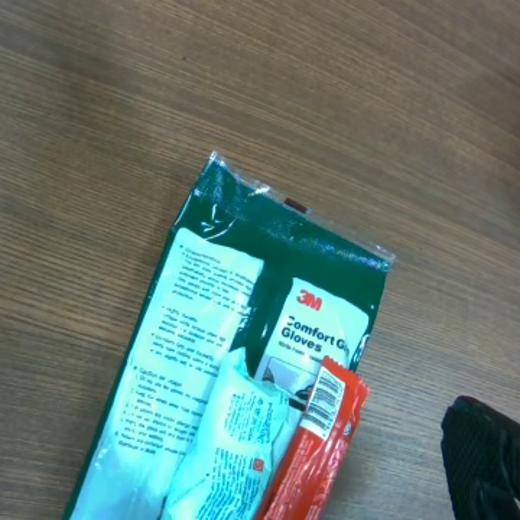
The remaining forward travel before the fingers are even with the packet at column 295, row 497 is 7.6 centimetres.
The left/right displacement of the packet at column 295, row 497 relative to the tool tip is 4.5 centimetres to the right.
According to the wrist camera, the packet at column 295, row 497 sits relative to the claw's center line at 12.2 centimetres down.
